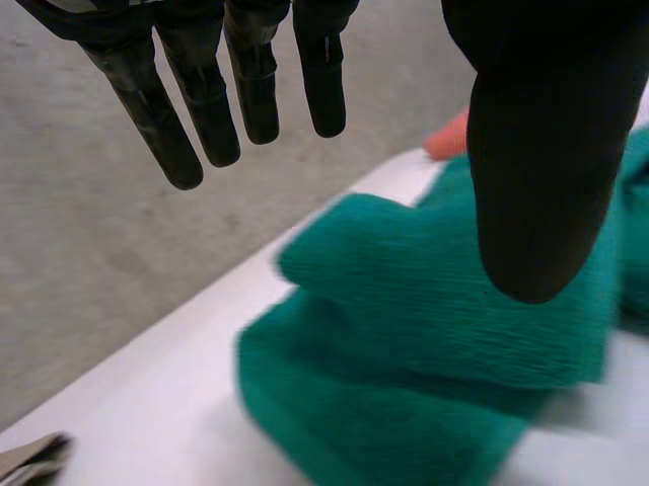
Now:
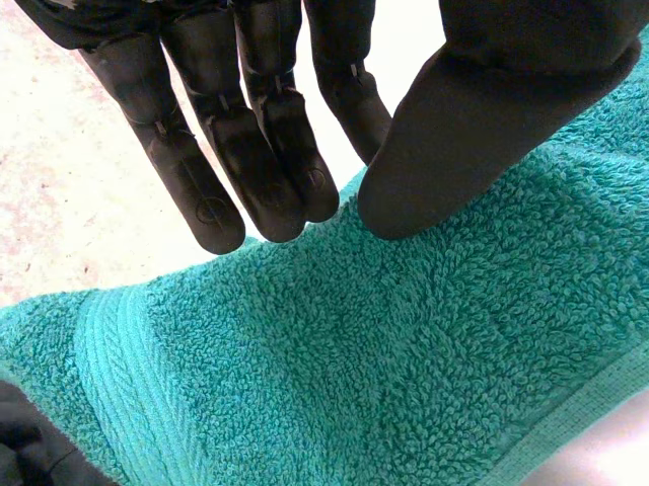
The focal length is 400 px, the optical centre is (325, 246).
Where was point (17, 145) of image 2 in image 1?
out of view
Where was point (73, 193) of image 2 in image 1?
out of view
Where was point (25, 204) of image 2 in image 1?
out of view
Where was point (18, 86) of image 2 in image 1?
out of view
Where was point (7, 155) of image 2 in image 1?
out of view
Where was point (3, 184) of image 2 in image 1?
out of view
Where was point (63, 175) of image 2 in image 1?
out of view
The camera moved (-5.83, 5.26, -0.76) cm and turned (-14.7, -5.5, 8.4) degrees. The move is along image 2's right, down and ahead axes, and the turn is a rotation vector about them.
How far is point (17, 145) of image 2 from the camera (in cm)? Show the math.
Same point in image 1: out of view, so can't triangulate
Estimated depth: about 50.0 cm
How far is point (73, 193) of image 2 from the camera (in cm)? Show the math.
Same point in image 1: out of view, so can't triangulate
Estimated depth: about 53.6 cm
